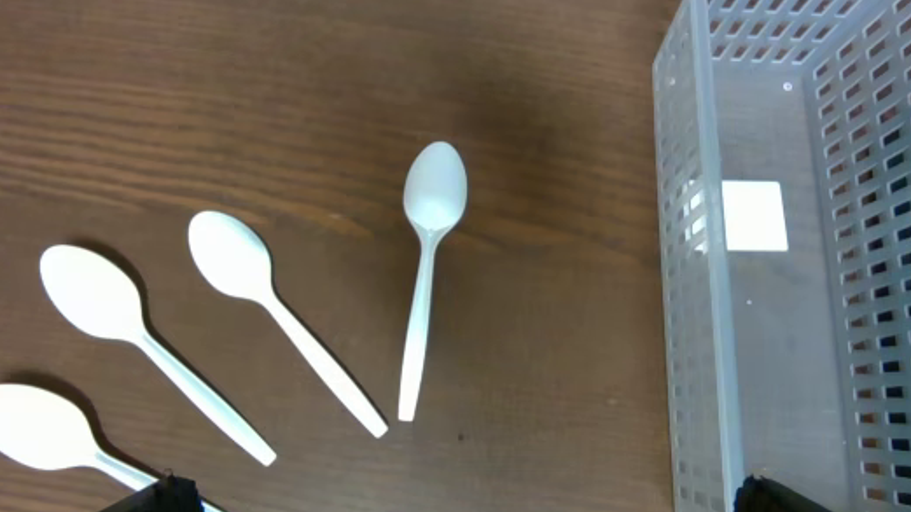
Which way should the white container at 840,385 be pushed to move it toward the nearest side edge of the photo, left or right?
Right

Does moving the white container at 840,385 to the image centre require increasing its x-coordinate?
No

